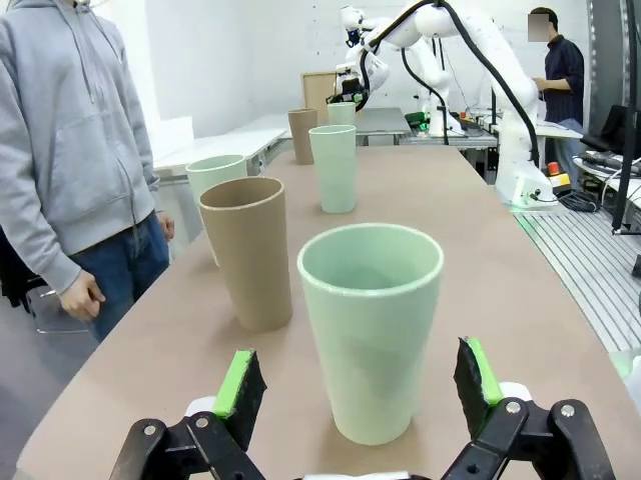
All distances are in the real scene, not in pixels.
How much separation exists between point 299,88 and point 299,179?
9.525ft

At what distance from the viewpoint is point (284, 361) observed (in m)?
0.359

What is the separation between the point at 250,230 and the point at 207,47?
274.8cm

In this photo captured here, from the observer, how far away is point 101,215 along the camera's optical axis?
2.219ft

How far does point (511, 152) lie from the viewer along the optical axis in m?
0.938

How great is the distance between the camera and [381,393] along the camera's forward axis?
0.219 m

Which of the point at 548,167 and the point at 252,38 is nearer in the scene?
the point at 548,167

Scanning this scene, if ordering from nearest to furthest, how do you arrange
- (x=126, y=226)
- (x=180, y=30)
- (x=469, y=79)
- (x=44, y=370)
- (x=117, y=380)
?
1. (x=117, y=380)
2. (x=126, y=226)
3. (x=44, y=370)
4. (x=180, y=30)
5. (x=469, y=79)

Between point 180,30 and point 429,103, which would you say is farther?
point 429,103

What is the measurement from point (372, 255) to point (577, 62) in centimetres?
271.2

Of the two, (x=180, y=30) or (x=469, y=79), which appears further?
(x=469, y=79)

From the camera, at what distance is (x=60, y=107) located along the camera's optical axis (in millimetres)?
550

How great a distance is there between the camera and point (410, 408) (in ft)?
0.812

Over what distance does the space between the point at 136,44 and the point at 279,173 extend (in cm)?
157.0

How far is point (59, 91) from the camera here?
538 mm

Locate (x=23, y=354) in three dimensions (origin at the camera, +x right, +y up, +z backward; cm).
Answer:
(-183.6, -66.6, -163.1)

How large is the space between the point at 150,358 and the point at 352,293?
0.303m

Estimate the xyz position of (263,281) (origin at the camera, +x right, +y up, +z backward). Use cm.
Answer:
(-5.9, -3.6, -36.8)

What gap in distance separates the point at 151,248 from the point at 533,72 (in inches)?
153.01

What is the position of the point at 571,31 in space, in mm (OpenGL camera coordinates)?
(2749, 2369, -2798)

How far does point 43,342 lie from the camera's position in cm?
174.7

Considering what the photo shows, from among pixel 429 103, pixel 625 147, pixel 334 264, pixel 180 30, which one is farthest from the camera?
pixel 429 103

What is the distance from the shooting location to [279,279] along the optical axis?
15.18 inches
